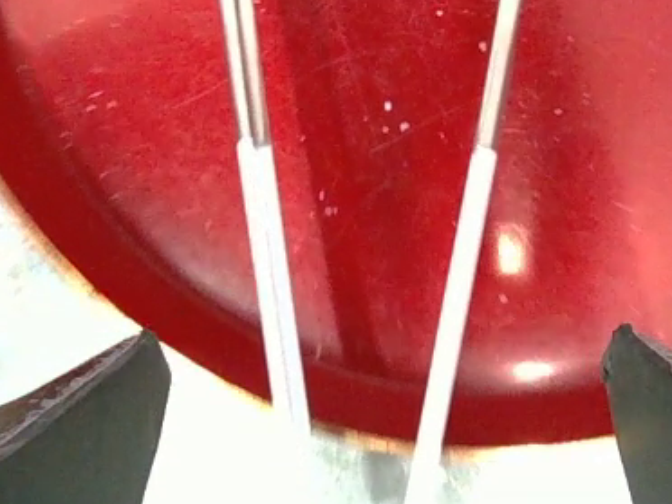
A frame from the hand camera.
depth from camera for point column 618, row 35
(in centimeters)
About 20.6 centimeters from the camera.
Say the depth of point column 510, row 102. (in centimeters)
I'd estimate 21.1 centimeters.
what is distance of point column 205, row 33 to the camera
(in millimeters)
I'd estimate 219 millimeters.
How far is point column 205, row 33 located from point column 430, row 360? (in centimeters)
roughly 11.1 centimeters
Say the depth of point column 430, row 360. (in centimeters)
It's 22.1 centimeters away.
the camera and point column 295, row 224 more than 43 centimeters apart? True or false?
False.
